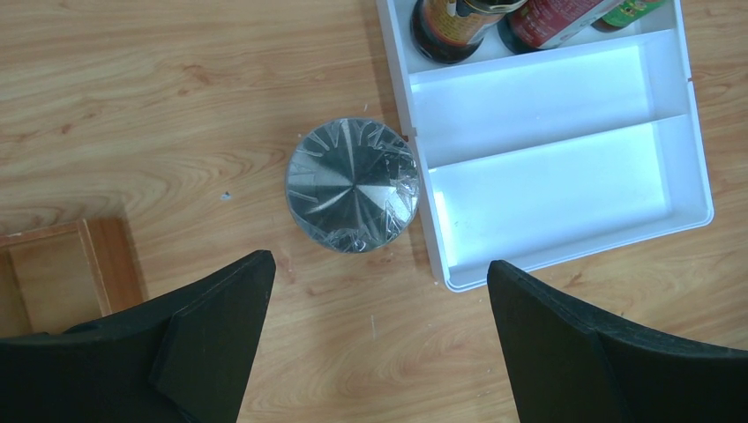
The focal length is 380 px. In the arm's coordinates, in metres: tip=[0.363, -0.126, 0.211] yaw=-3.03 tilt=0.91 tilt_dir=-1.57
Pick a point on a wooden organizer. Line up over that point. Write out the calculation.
Wooden organizer: pixel (69, 275)
Spot straight below the gripper: (367, 254)
Error right in the picture ≈ -0.230 m
Error up in the picture ≈ -0.033 m
Picture right, in the arm's axes = (cos(yaw), sin(yaw)) = (cos(-3.03), sin(-3.03)) = (-0.994, -0.111)
Picture up, in the arm's axes = (-sin(yaw), cos(yaw)) = (0.111, -0.994)
Move = error right * picture right + error up * picture up = -0.230 * (-0.994, -0.111) + (-0.033) * (0.111, -0.994) = (0.225, 0.058) m
Goal = tip + move = (0.363, -0.126) + (0.225, 0.058) = (0.588, -0.068) m
Distance to move = sqrt(0.225^2 + 0.058^2) = 0.232 m
Already lined up (within 0.02 m)? 0.232 >= 0.02, so no
